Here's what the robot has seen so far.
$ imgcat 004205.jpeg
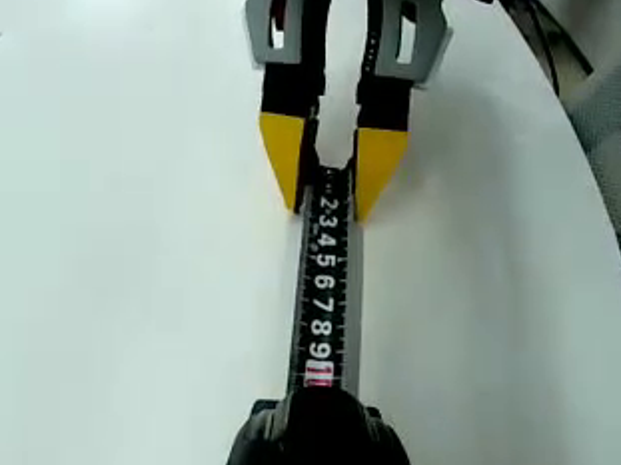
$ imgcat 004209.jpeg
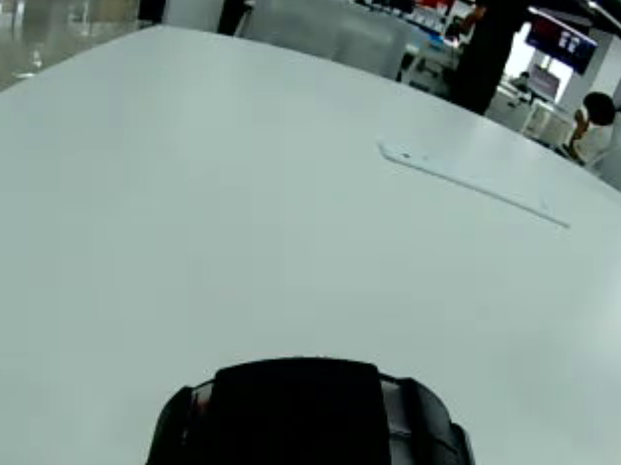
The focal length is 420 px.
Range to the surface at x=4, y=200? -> Approximately 0.224m
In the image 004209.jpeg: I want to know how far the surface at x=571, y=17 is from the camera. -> Approximately 5.432m
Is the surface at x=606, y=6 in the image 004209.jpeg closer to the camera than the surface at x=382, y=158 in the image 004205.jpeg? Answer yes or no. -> No
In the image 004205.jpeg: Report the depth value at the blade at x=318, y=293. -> Approximately 0.183m
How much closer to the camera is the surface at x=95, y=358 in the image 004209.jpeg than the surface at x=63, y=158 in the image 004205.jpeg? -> 0.083m
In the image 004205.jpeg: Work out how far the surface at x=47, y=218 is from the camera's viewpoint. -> Approximately 0.214m
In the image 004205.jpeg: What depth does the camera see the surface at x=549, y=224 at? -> Approximately 0.211m
